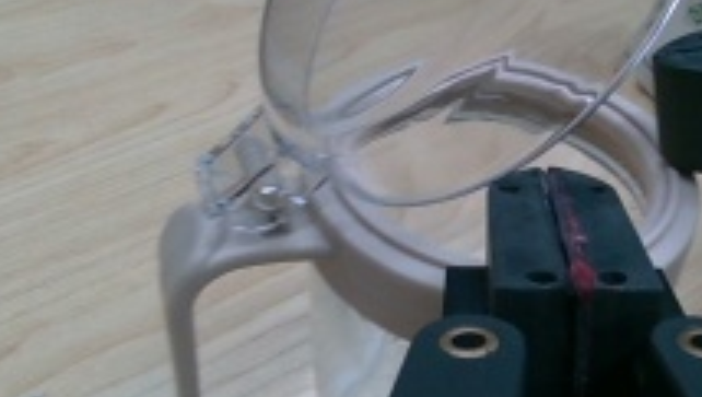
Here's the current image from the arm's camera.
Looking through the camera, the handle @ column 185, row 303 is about 5 in away.
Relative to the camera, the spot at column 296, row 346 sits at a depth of 9 in.
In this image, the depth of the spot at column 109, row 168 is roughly 11 in.
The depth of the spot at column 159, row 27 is 15 in.
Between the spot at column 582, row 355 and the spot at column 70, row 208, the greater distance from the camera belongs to the spot at column 70, row 208.
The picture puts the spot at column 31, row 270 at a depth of 10 in.
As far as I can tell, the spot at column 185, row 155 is 11 in from the camera.
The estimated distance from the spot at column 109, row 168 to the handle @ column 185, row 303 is 6 in.
